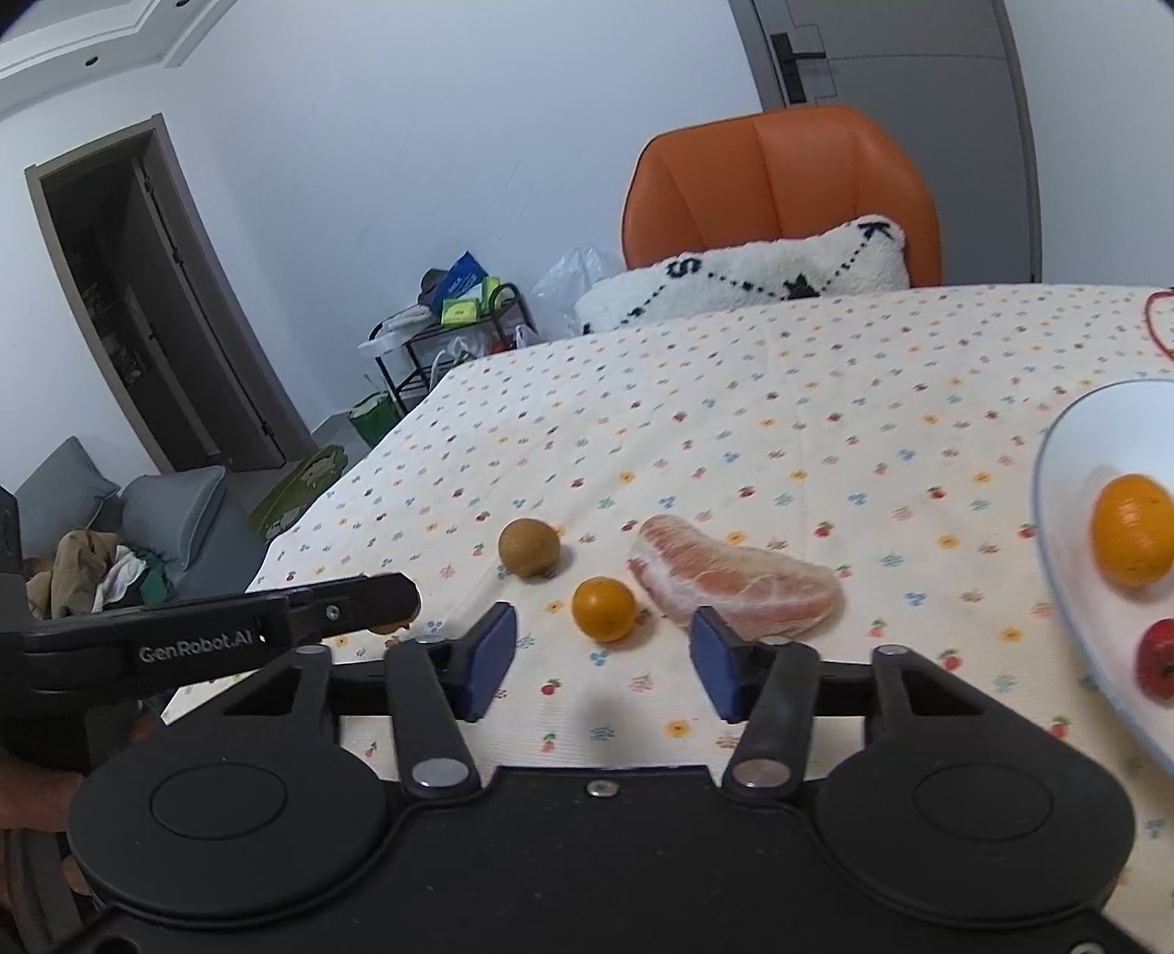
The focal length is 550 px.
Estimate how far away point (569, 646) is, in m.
0.21
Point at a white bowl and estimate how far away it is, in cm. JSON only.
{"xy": [1065, 470], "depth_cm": 14.7}
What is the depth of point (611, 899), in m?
0.04
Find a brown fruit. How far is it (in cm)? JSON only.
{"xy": [529, 547], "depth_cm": 23.9}
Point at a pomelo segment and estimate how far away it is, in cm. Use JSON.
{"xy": [734, 580], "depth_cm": 18.3}
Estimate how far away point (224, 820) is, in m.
0.04
